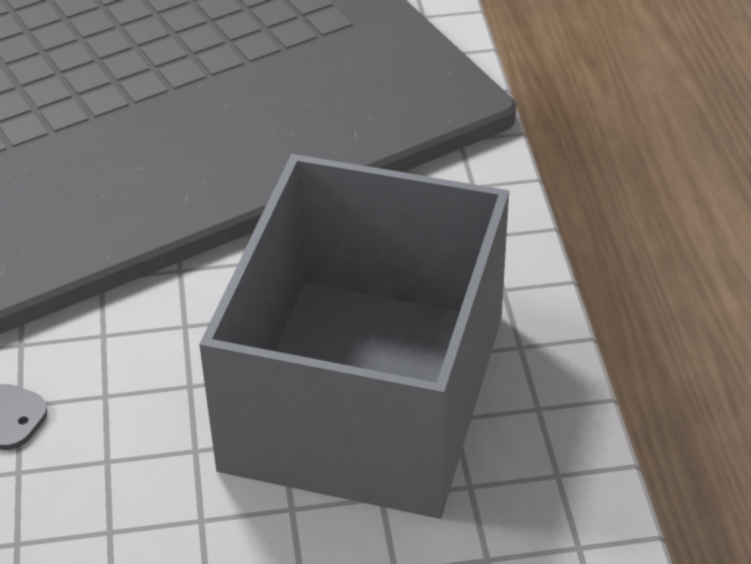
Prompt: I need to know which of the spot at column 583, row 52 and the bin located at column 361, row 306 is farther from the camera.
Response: The spot at column 583, row 52

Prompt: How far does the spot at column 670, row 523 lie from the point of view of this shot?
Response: Around 1339 mm

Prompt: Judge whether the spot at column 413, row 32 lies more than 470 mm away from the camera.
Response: Yes

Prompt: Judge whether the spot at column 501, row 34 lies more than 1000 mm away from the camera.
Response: Yes

